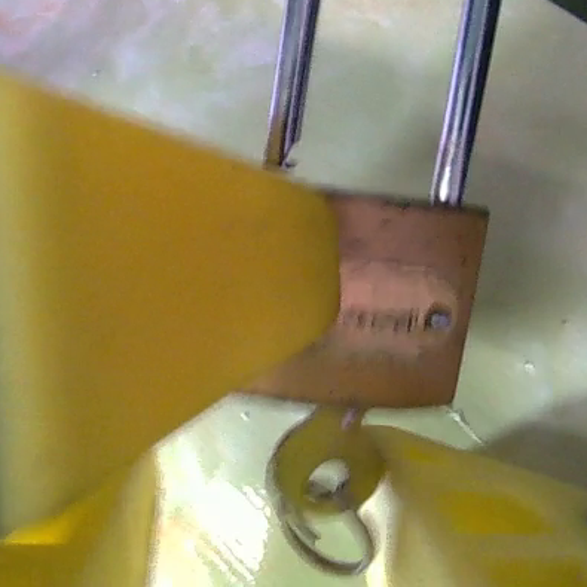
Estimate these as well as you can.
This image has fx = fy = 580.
best vertical move in the frame to get away from the brass padlock: down
The gripper backs away from the brass padlock by moving to the left.
The move from the key at 327,480 to the brass padlock at 400,297 in camera left/right, up/down and forward/back is 0.7 centimetres right, 2.8 centimetres up and 1.5 centimetres back.
